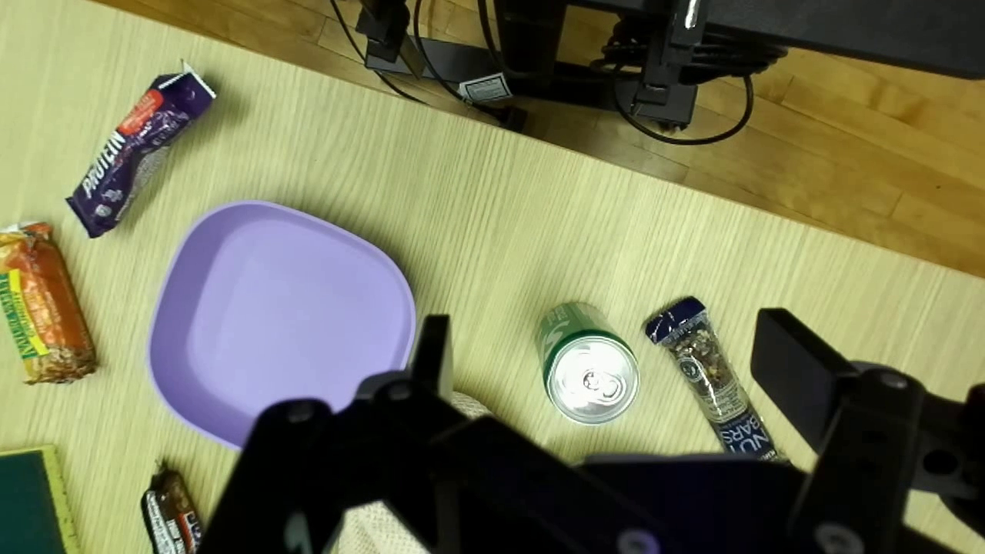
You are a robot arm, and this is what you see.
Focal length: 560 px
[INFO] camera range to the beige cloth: 378 mm
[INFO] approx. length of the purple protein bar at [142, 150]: 140 mm
